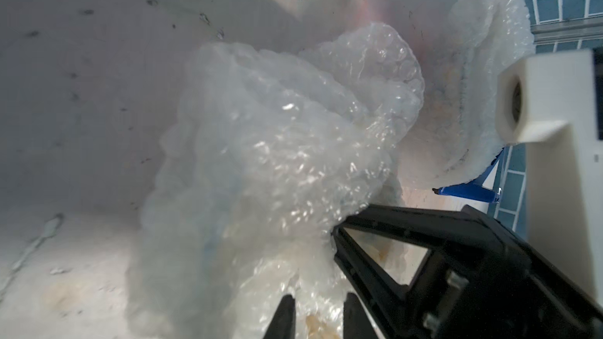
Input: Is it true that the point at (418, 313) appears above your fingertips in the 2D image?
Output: no
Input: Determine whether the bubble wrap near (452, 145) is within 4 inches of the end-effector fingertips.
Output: no
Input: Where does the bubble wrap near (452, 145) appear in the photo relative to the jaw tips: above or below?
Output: above
